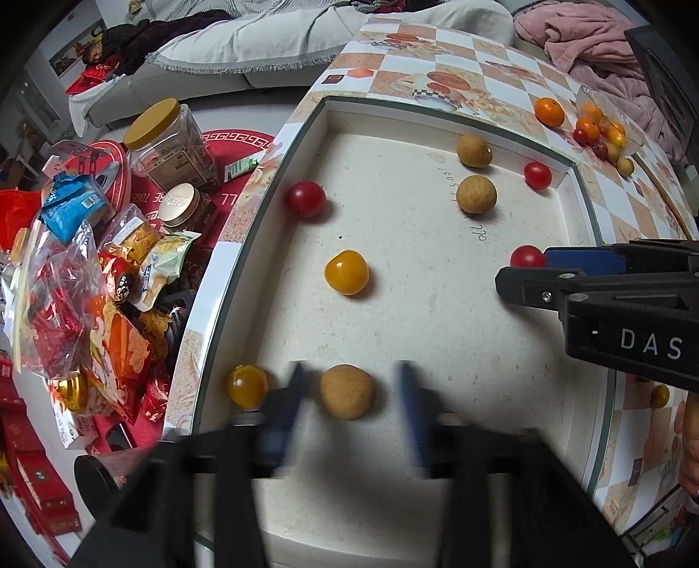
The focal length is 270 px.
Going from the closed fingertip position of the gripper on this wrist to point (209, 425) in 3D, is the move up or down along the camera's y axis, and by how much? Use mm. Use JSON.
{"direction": "down", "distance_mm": 24}

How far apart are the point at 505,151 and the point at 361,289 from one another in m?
0.160

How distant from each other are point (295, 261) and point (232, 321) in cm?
5.2

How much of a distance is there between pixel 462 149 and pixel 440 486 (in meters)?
0.212

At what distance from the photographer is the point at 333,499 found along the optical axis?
4.35 inches

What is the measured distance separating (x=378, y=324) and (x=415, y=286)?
0.029 meters

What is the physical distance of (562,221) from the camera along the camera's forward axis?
15.9 centimetres

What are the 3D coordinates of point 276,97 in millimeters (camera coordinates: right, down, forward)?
(-371, -985, 1012)

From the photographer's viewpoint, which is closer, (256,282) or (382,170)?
(256,282)

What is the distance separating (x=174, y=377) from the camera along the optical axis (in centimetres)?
13.8

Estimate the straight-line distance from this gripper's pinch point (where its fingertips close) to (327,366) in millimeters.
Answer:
12

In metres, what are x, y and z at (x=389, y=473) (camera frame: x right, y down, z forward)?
(0.018, 0.088, 0.114)

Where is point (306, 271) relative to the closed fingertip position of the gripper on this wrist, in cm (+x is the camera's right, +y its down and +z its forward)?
(-2.5, -5.0, 1.8)

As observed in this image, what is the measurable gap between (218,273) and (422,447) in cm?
15.1

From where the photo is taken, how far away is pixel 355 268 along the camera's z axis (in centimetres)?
12.8

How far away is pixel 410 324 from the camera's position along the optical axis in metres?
0.137

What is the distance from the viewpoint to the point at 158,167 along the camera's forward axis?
0.986 feet

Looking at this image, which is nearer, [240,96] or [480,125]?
[480,125]

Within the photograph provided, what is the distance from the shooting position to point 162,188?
34.0 centimetres

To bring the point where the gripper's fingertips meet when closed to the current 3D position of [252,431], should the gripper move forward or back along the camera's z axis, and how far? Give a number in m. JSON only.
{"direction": "back", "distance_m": 0.058}

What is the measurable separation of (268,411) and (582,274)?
0.421 feet

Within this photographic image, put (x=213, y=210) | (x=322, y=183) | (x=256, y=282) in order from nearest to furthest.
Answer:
1. (x=256, y=282)
2. (x=322, y=183)
3. (x=213, y=210)

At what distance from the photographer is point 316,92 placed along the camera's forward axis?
0.705ft

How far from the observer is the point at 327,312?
14.1 centimetres

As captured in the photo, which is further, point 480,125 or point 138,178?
point 138,178

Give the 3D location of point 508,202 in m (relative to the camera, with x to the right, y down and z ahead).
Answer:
(0.113, -0.069, 0.162)

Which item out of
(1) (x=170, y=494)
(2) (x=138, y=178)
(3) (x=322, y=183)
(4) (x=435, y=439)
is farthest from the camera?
(2) (x=138, y=178)
